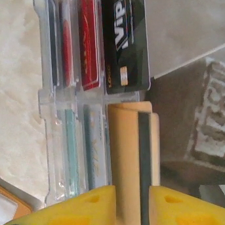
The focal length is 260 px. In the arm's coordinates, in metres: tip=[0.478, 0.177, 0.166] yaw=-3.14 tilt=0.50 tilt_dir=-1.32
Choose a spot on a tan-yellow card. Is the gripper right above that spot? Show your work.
Tan-yellow card: at (131, 151)
Spot straight below the gripper: (144, 168)
Error right in the picture: about -0.008 m
Error up in the picture: about 0.008 m
Picture right, in the arm's axes = (cos(yaw), sin(yaw)) = (cos(-3.14), sin(-3.14)) = (-1.000, -0.002)
Picture up, in the arm's axes = (-sin(yaw), cos(yaw)) = (0.002, -1.000)
Move = error right * picture right + error up * picture up = -0.008 * (-1.000, -0.002) + 0.008 * (0.002, -1.000) = (0.008, -0.008) m
Target = tip + move = (0.478, 0.177) + (0.008, -0.008) = (0.486, 0.169) m
Distance to move = sqrt(0.008^2 + (-0.008)^2) = 0.011 m
Lined up (within 0.02 m)? 0.011 < 0.02, so yes
